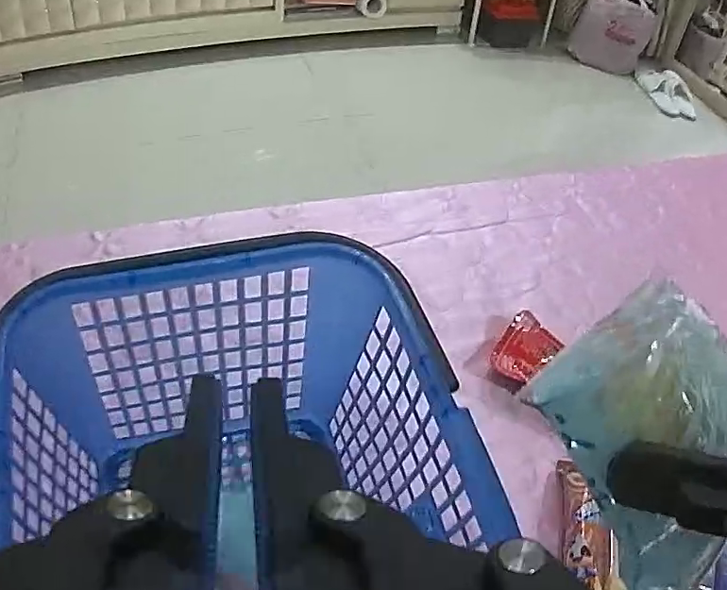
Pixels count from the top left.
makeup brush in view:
no
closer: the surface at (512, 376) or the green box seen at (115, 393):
green box not visible
estimated 3D distance, the surface at (85, 274) to the blue basket seen at (194, 258):
0.048 m
